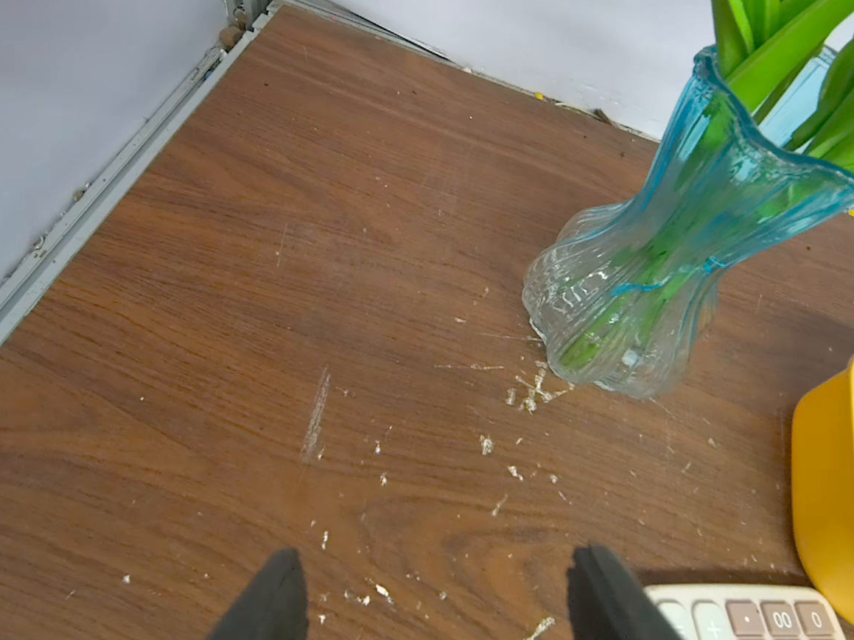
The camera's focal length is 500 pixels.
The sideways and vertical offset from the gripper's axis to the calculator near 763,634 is 7 inches right and 7 inches down.
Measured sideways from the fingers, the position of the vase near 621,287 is 4 inches right.
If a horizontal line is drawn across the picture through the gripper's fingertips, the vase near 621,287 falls above it.
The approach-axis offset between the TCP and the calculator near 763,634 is 4 inches.
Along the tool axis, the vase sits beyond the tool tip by 7 inches.
